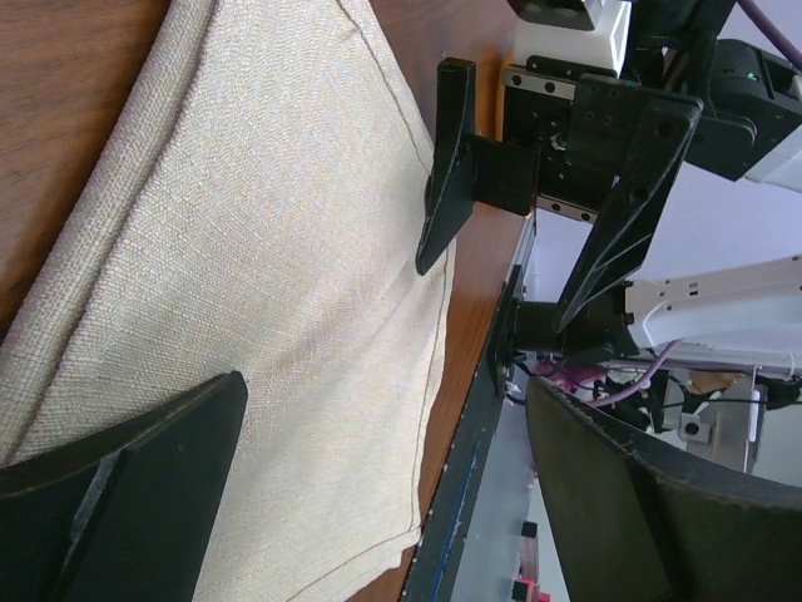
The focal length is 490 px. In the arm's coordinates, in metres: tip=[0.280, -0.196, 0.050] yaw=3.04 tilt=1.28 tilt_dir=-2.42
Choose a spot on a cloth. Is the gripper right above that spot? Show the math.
Cloth: at (389, 502)
Going straight down, the gripper lands at: (261, 372)
Error right in the picture ≈ 0.111 m
Error up in the picture ≈ -0.095 m
Picture right, in the arm's axes = (cos(yaw), sin(yaw)) = (cos(3.04), sin(3.04)) = (-0.995, 0.101)
Picture up, in the arm's axes = (-sin(yaw), cos(yaw)) = (-0.101, -0.995)
Move = error right * picture right + error up * picture up = 0.111 * (-0.995, 0.101) + (-0.095) * (-0.101, -0.995) = (-0.101, 0.106) m
Target = tip + move = (0.280, -0.196) + (-0.101, 0.106) = (0.179, -0.090) m
Length of the move = sqrt((-0.101)^2 + 0.106^2) = 0.146 m
Lined up (within 0.02 m)? 0.146 >= 0.02, so no
